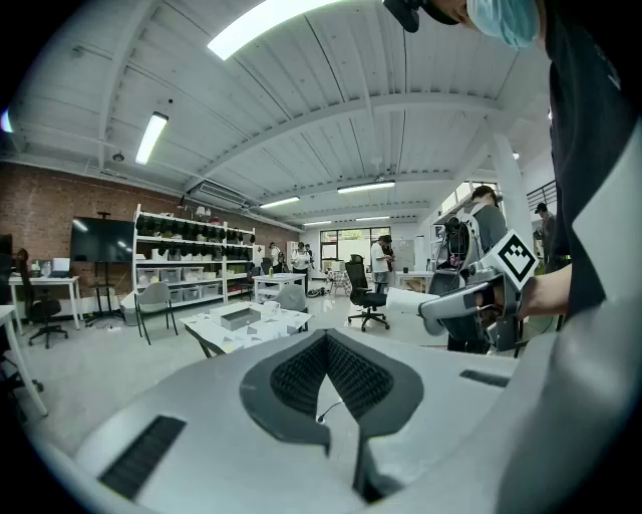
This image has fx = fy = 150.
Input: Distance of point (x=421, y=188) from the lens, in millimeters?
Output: 3456 mm
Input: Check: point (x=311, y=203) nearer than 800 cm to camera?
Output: yes
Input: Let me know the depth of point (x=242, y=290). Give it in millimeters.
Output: 3880 mm
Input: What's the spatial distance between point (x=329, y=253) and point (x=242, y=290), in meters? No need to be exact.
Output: 3.07 m
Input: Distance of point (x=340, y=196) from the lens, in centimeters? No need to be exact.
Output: 432 cm
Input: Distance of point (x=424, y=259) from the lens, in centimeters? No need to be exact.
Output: 543 cm
